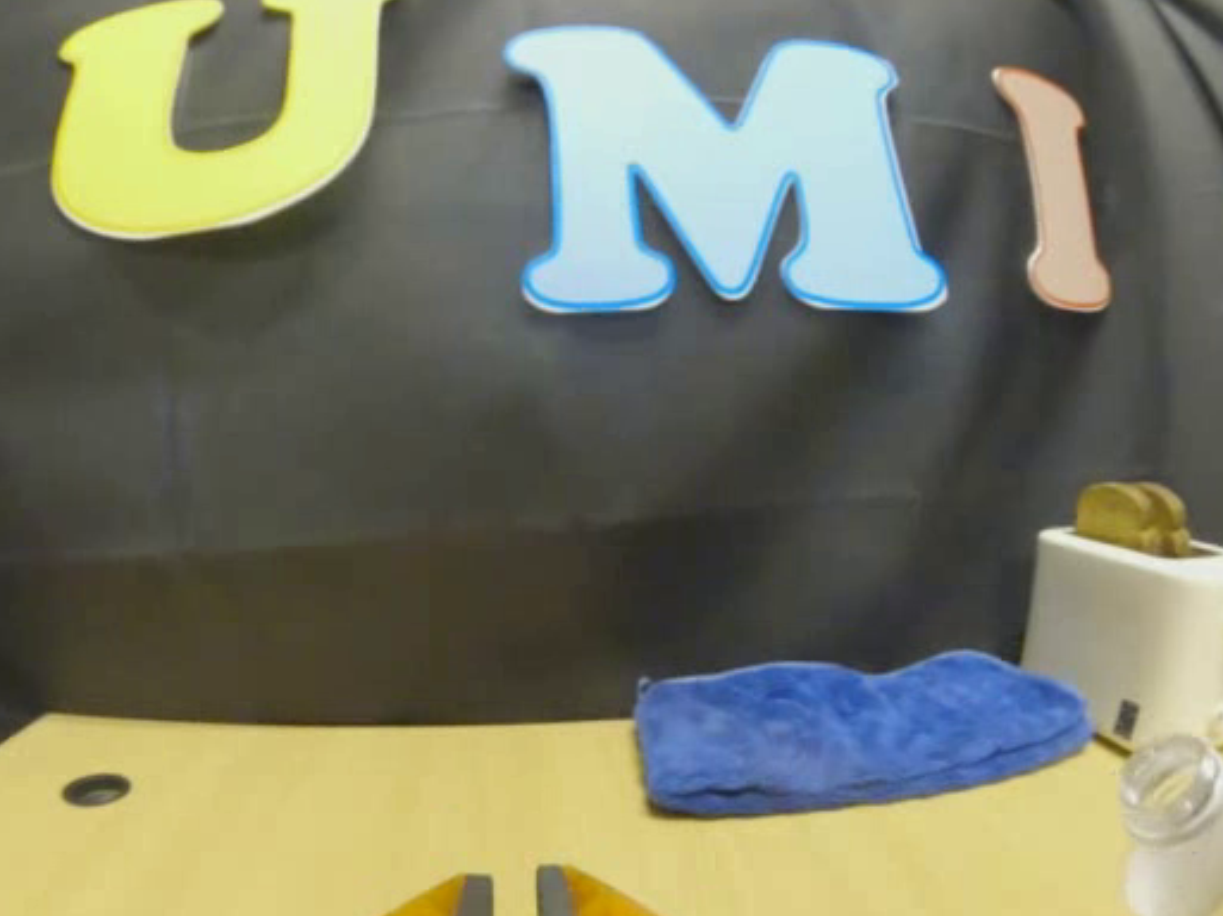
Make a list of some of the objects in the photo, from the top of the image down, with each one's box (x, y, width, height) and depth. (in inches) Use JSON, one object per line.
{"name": "blue letter M", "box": [503, 26, 443, 286], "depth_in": 22.1}
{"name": "blue towel", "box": [634, 651, 458, 165], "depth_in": 21.0}

